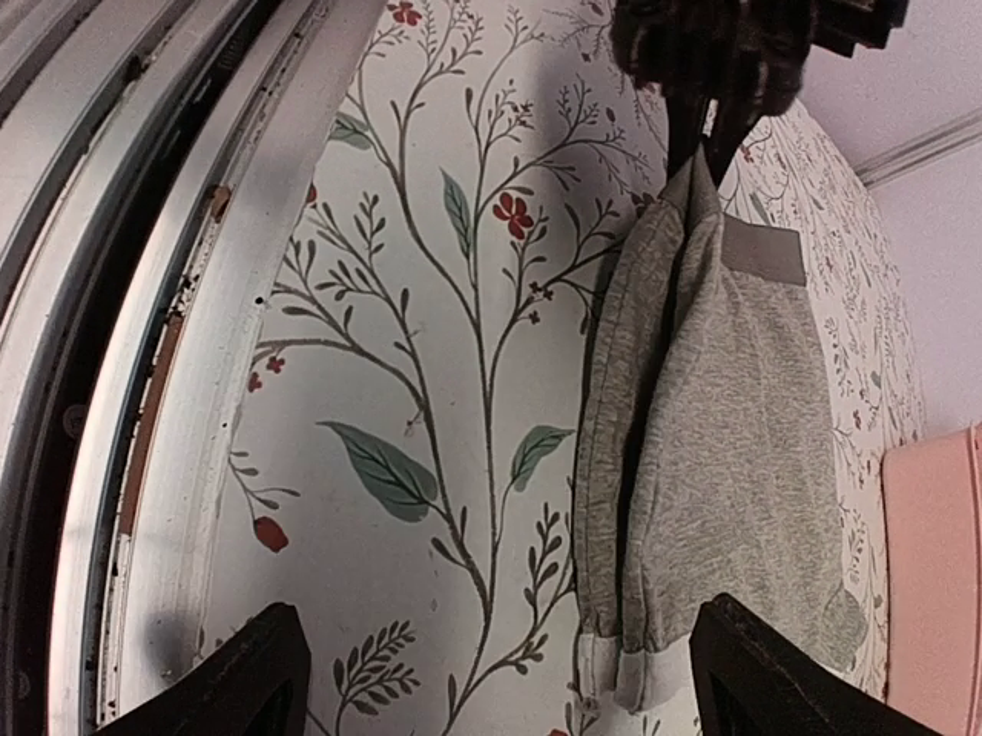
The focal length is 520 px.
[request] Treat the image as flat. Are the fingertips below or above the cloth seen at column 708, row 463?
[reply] In the image, the fingertips are below the cloth seen at column 708, row 463.
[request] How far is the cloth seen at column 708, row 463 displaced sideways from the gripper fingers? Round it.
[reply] Probably 8 cm right.
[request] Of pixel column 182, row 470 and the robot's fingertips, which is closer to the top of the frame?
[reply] Pixel column 182, row 470 is closer to the top edge than the robot's fingertips.
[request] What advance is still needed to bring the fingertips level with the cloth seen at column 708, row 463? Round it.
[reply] 9 cm or so.
